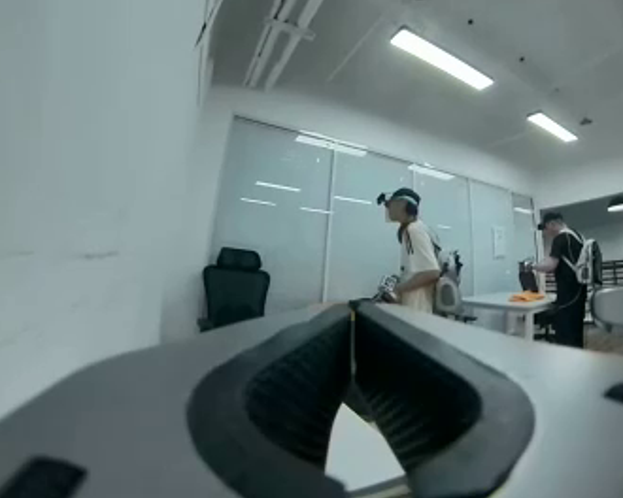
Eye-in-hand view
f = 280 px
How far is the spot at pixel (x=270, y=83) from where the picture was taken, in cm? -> 226.9 cm.
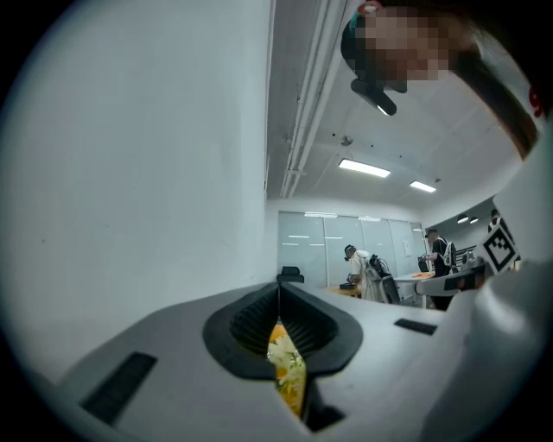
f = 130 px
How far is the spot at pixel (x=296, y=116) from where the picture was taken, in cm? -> 121.1 cm.
